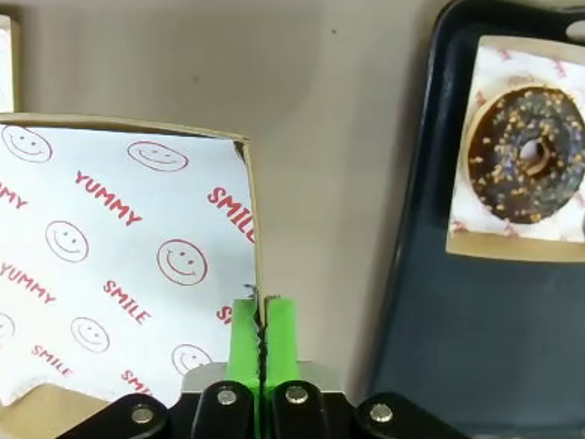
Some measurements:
The camera is separated from the spot at pixel (242, 408) by 0.11 metres.
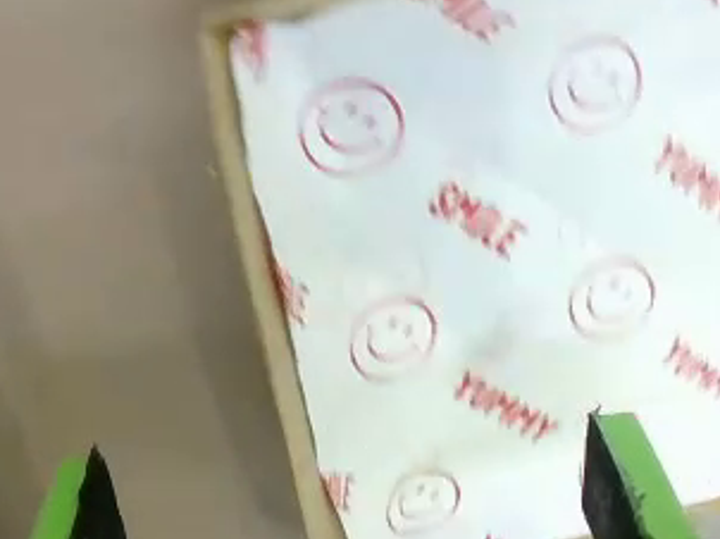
The camera is separated from the spot at pixel (494, 194) by 0.16 metres.
